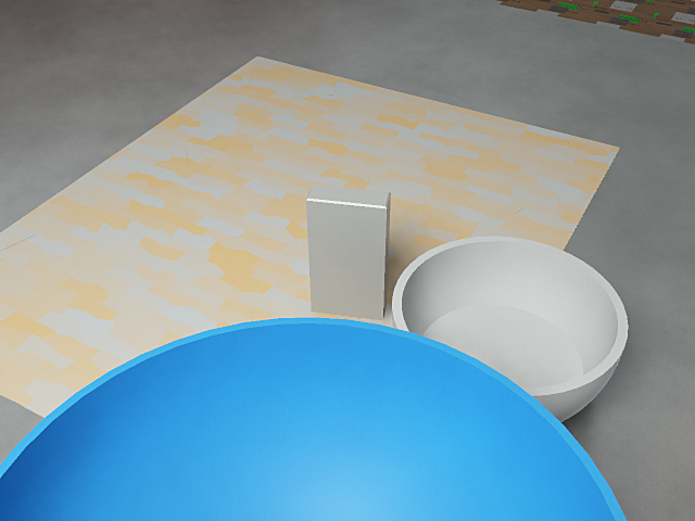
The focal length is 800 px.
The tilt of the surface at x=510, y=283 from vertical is 19°.
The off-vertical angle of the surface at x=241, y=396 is 20°.
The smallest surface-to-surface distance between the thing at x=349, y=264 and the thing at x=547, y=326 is 1.2 centimeters.
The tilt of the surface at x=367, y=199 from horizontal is 1°.
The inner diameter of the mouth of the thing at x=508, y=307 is 10.0 centimeters.
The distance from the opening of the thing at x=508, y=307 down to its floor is 3.6 centimeters.
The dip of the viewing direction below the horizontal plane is 40°.
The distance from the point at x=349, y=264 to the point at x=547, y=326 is 10.9 centimeters.
